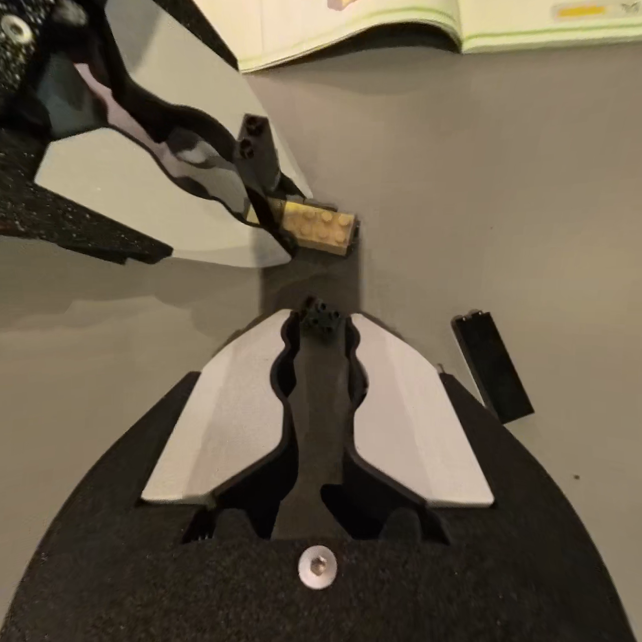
Quick one: depth of the spot at pixel <192, 146>, in cm? Round it. Answer in JSON. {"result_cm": 17}
Quick one: depth of the spot at pixel <327, 413>, in cm? Round it. Answer in JSON. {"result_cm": 15}
Quick one: depth of the spot at pixel <396, 79>, in cm? Round it. Answer in JSON. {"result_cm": 18}
Quick one: depth of the spot at pixel <605, 348>, in cm? Round it. Answer in JSON. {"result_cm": 15}
Quick one: depth of the spot at pixel <66, 172>, in cm? Round it. Answer in JSON. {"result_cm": 10}
Quick one: depth of the spot at pixel <413, 303>, in cm? Round it. Answer in JSON. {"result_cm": 16}
Estimate depth: the spot at pixel <249, 637>. (Unit: cm) Round it. Answer in JSON. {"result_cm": 4}
